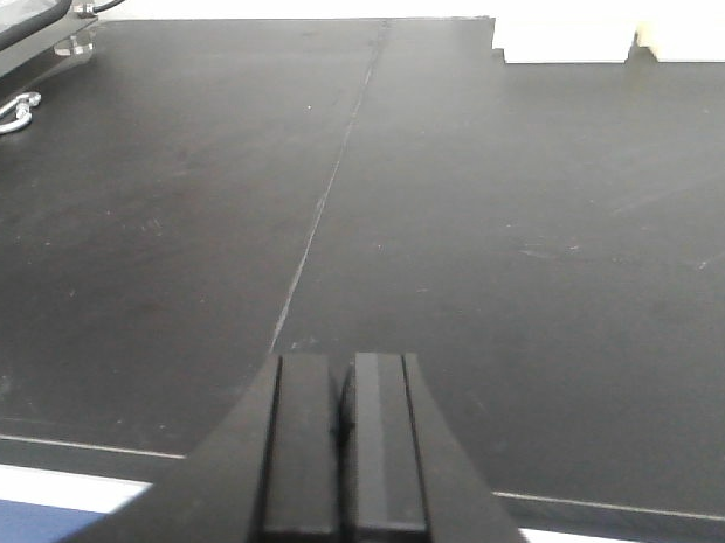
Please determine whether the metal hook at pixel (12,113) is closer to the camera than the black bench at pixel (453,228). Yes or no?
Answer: No
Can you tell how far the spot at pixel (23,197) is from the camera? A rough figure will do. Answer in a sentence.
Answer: In camera coordinates, the spot at pixel (23,197) has a depth of 46 centimetres.
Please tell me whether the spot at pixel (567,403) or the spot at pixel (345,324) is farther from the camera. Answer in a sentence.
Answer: When the spot at pixel (567,403) and the spot at pixel (345,324) are compared by camera distance, the farther is the spot at pixel (345,324).
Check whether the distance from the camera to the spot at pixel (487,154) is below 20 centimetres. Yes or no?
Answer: No
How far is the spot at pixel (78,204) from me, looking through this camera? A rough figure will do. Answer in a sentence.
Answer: In camera coordinates, the spot at pixel (78,204) has a depth of 45 centimetres.
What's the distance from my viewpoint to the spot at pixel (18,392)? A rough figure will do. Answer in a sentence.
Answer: Judging by eye, the spot at pixel (18,392) is 30 centimetres from the camera.
